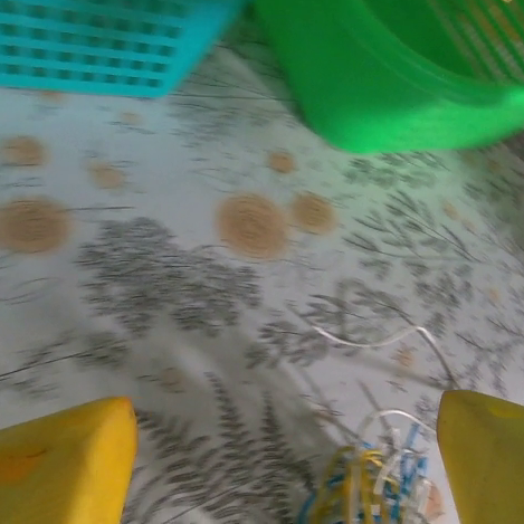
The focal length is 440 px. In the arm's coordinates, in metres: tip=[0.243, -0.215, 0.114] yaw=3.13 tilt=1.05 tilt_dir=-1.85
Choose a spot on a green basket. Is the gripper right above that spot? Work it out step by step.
Green basket: at (394, 68)
Where the gripper would land: (180, 462)
Error right in the image ≈ 0.059 m
Error up in the image ≈ 0.156 m
Image right, in the arm's axes = (cos(yaw), sin(yaw)) = (cos(3.13), sin(3.13)) = (-1.000, 0.012)
Image up, in the arm's axes = (-sin(yaw), cos(yaw)) = (-0.012, -1.000)
Move = error right × image right + error up × image up = 0.059 × (-1.000, 0.012) + 0.156 × (-0.012, -1.000) = (-0.061, -0.155) m
Goal = tip + move = (0.243, -0.215) + (-0.061, -0.155) = (0.182, -0.370) m
Distance to move = √((-0.061)² + (-0.155)²) = 0.167 m
Lined up (within 0.02 m)? 0.167 ≥ 0.02, so no
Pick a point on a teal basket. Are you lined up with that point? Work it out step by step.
Teal basket: at (107, 40)
Where the gripper would land: (180, 462)
Error right in the image ≈ -0.063 m
Error up in the image ≈ 0.160 m
Image right, in the arm's axes = (cos(yaw), sin(yaw)) = (cos(3.13), sin(3.13)) = (-1.000, 0.012)
Image up, in the arm's axes = (-sin(yaw), cos(yaw)) = (-0.012, -1.000)
Move = error right × image right + error up × image up = -0.063 × (-1.000, 0.012) + 0.160 × (-0.012, -1.000) = (0.061, -0.161) m
Goal = tip + move = (0.243, -0.215) + (0.061, -0.161) = (0.304, -0.376) m
Distance to move = √(0.061² + (-0.161)²) = 0.172 m
Lined up (within 0.02 m)? 0.172 ≥ 0.02, so no
